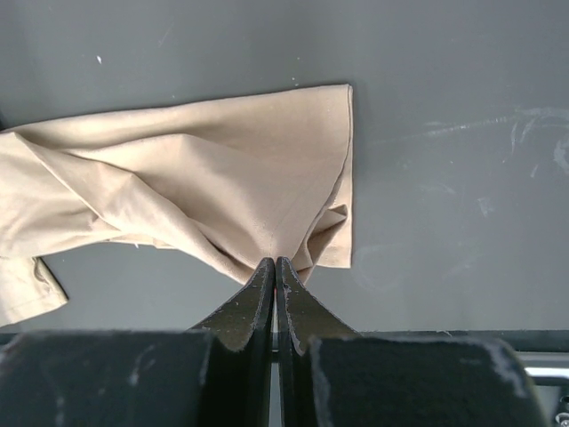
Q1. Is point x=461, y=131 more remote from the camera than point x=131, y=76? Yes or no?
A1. no

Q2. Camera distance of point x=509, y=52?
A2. 22.7 centimetres

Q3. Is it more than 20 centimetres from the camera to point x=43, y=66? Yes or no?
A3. yes

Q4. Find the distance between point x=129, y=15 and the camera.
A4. 28.8 centimetres

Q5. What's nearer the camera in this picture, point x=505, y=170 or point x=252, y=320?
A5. point x=252, y=320

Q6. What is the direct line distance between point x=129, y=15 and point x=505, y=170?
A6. 32.3 centimetres

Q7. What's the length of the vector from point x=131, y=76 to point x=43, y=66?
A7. 9.8 centimetres

